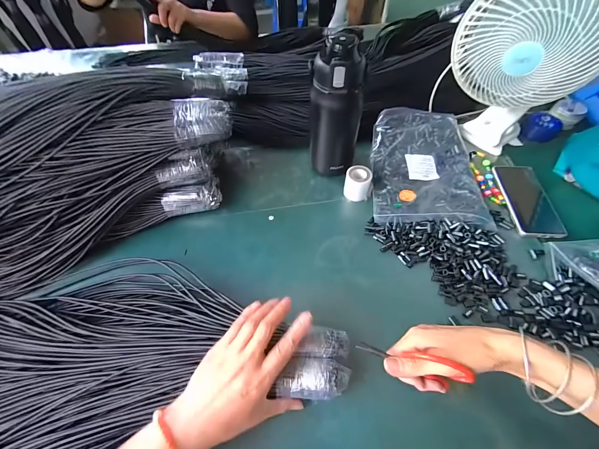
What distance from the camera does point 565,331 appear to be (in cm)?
37.2

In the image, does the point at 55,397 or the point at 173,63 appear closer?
the point at 55,397

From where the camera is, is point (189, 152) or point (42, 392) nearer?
point (42, 392)

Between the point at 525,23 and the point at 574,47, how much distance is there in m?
0.072

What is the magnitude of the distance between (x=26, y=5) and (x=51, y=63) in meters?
0.440

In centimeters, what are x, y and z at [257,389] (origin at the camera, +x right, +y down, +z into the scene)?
(-4.3, 17.3, 28.1)

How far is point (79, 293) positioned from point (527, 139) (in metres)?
0.944

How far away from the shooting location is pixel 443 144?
0.574 m

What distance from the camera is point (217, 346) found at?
0.308 metres

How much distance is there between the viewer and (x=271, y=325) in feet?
1.000

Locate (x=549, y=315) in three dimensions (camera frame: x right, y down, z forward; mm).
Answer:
(352, 128, 379)

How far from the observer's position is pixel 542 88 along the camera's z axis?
428 mm

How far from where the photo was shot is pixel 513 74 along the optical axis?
422 mm

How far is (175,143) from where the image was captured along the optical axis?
1.403 ft

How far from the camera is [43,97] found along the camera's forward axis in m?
0.391

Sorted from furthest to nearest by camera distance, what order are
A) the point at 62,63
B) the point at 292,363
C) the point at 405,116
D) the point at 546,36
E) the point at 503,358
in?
1. the point at 62,63
2. the point at 405,116
3. the point at 546,36
4. the point at 292,363
5. the point at 503,358

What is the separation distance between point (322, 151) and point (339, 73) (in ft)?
0.539

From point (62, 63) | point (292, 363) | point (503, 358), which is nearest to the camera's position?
point (503, 358)

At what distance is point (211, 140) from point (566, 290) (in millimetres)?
594

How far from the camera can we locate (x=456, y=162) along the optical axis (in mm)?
548

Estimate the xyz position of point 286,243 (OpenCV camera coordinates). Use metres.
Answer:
(-0.023, 0.033, 0.466)

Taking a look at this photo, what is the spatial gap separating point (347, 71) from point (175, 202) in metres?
0.353
